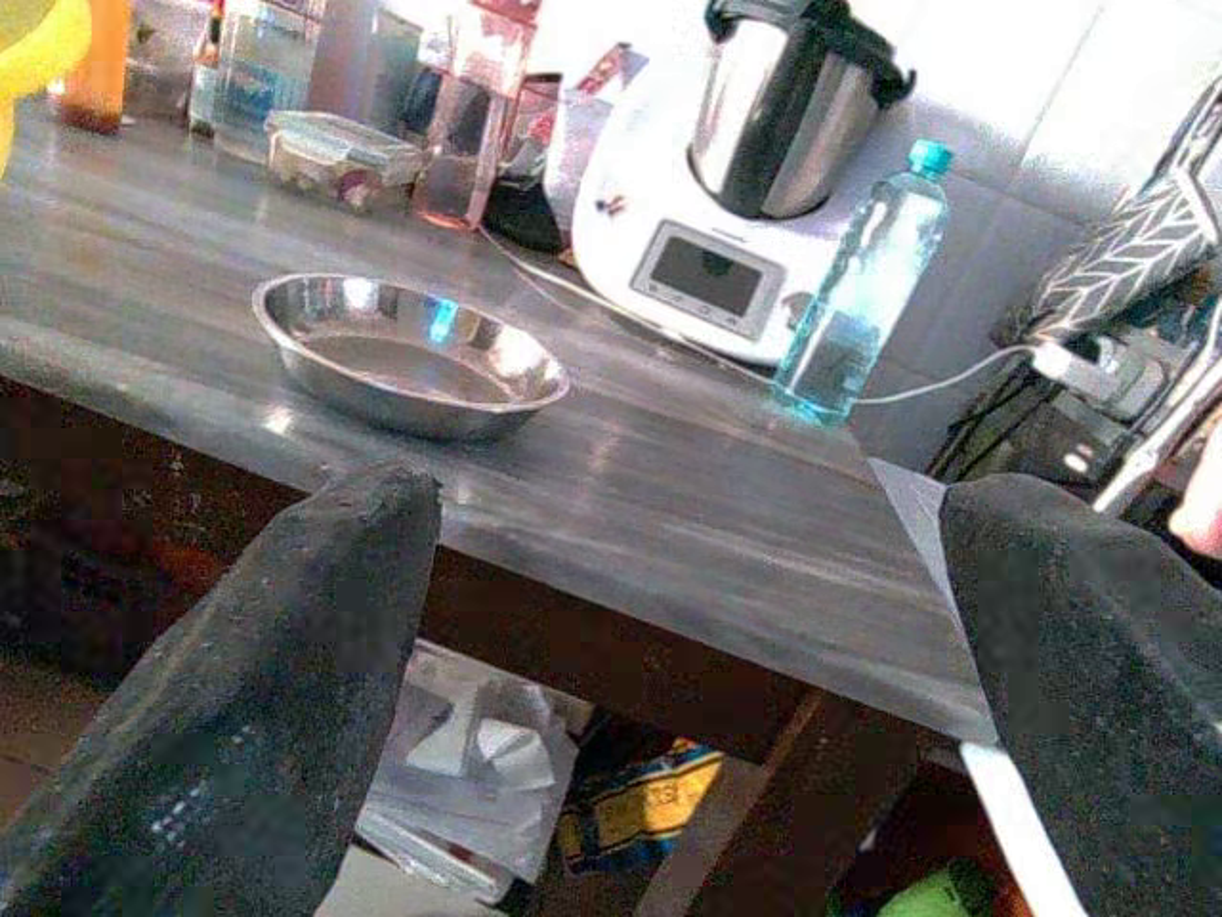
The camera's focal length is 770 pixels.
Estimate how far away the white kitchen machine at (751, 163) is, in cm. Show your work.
True span ≈ 21.9 cm
Edges: (619, 103), (826, 198)
Span in pixels = √((826 − 619)² + (198 − 103)²) = 228 px
Distance = focal length × true span ÷ span in pixels = 770 × 21.9 ÷ 228 = 74.0 cm
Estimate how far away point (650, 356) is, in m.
0.65
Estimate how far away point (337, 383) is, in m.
0.34
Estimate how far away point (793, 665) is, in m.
0.33
